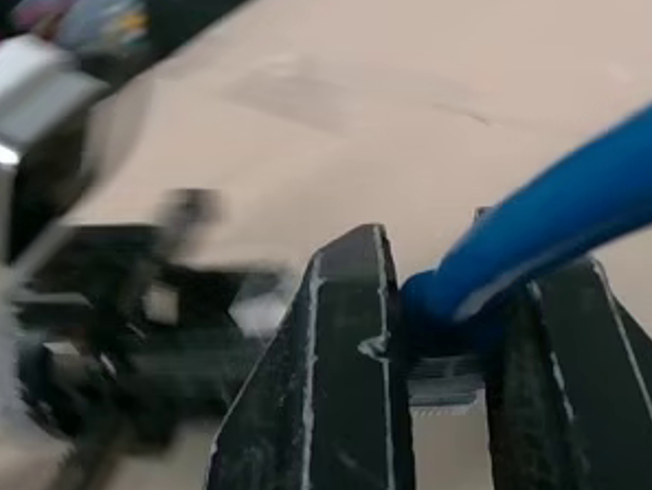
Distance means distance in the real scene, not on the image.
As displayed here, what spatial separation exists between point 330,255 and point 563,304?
23mm

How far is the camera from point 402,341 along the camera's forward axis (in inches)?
2.91

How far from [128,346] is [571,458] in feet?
0.601

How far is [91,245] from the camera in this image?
24.2 cm

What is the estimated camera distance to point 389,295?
0.078 metres

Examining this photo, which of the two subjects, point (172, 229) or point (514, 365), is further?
point (172, 229)

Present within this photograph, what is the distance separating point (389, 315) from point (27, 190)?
159mm

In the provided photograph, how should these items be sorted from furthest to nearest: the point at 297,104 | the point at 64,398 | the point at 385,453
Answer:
1. the point at 297,104
2. the point at 64,398
3. the point at 385,453

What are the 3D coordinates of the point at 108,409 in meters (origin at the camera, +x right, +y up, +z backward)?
(-0.057, -0.043, -0.234)

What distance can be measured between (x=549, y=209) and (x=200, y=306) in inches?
7.64

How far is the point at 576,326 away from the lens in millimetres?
72

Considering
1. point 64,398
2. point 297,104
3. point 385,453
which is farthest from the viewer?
point 297,104

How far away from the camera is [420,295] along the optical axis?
0.079m

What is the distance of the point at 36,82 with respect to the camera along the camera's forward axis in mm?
209

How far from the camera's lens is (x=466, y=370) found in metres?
0.083

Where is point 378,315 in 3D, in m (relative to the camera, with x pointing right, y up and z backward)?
(0.005, -0.006, -0.075)

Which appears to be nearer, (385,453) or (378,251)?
(385,453)

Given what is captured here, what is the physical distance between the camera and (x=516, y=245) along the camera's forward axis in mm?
64

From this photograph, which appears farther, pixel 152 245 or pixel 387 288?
pixel 152 245

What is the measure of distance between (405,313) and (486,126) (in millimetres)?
333

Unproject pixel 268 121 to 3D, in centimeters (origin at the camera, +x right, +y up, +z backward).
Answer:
(-3.4, 7.4, -51.3)

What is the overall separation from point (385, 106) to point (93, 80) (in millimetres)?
264

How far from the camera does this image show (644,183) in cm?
5.5
